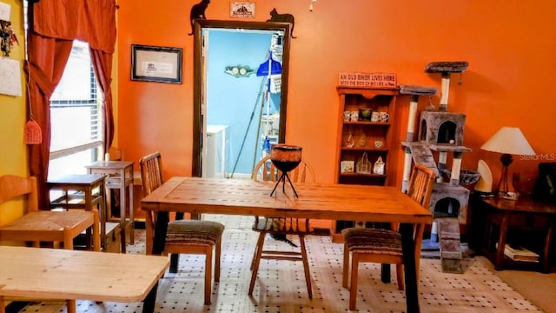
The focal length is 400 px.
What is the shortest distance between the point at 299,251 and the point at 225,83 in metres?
3.32

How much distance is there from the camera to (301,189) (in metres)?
2.67

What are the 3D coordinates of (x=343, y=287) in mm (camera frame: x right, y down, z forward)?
(469, 935, 2861)

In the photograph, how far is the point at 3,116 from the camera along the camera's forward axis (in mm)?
2273

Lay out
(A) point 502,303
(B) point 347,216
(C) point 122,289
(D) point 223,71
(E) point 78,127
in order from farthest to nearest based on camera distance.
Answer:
(D) point 223,71
(E) point 78,127
(A) point 502,303
(B) point 347,216
(C) point 122,289

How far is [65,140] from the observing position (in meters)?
3.04

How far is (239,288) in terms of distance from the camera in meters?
2.77

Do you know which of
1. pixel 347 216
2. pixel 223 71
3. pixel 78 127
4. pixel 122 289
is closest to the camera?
pixel 122 289

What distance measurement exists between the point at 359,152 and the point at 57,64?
2.63m

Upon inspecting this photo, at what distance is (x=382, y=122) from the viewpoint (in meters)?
3.69

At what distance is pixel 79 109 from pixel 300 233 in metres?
2.05

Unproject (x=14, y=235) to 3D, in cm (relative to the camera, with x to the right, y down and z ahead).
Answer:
(-144, 43, 219)

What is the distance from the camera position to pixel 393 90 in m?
3.60

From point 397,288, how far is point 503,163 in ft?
5.29

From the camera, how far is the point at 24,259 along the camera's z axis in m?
1.59

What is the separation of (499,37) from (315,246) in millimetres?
2560

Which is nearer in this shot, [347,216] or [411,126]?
[347,216]

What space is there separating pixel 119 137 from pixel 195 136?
0.71m

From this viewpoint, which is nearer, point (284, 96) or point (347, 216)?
point (347, 216)

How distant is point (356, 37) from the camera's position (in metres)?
3.72

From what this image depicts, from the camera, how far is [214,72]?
6020mm

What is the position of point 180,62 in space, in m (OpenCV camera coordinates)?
(-0.91, -0.87, 3.71)

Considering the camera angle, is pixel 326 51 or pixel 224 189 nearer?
pixel 224 189
